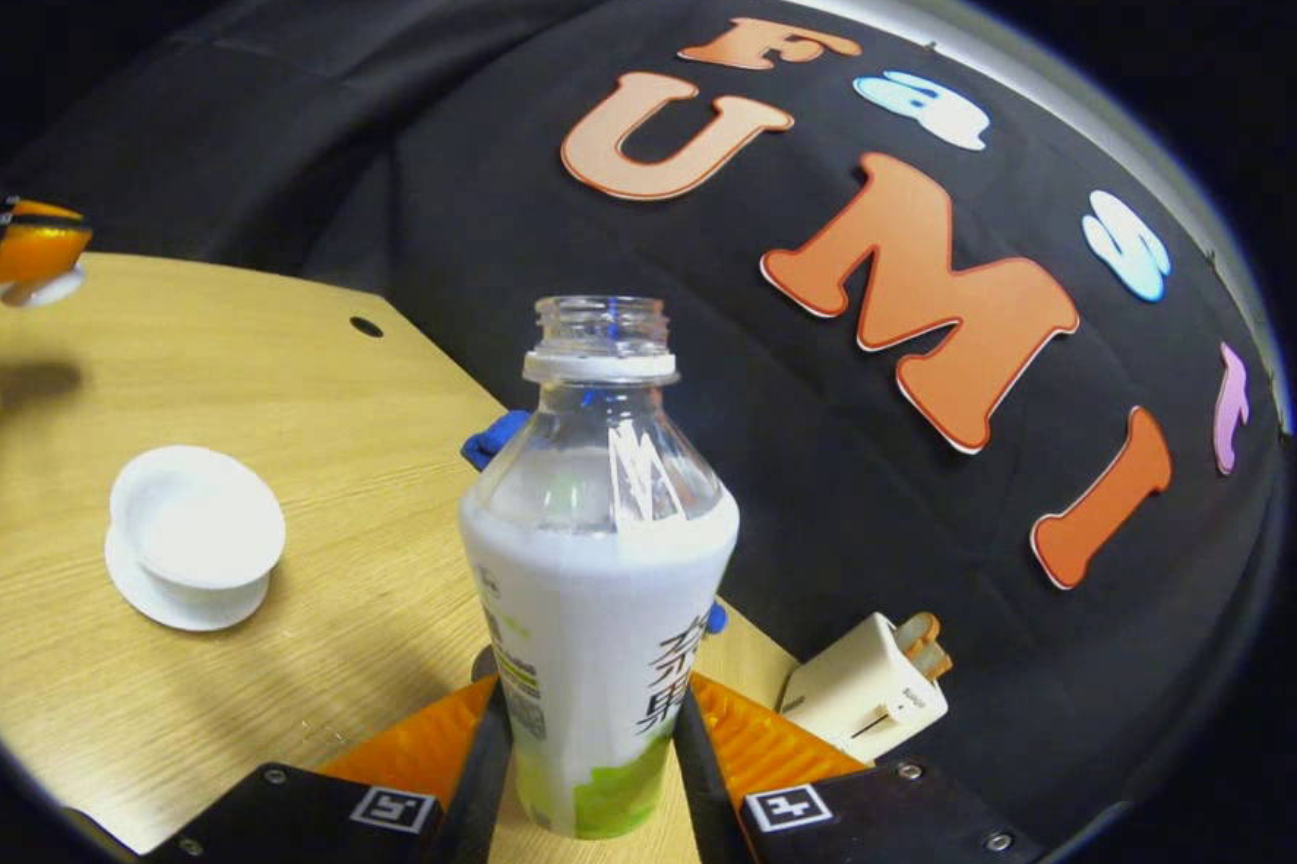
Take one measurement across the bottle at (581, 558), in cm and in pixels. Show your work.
Physical size: about 4.7 cm
Endpoints: (459, 522), (713, 598)
Apparent size = sqrt((713 - 459)^2 + (598 - 522)^2) = 265 px
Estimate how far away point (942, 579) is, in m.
0.43
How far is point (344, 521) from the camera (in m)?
0.29
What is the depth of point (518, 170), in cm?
51.7
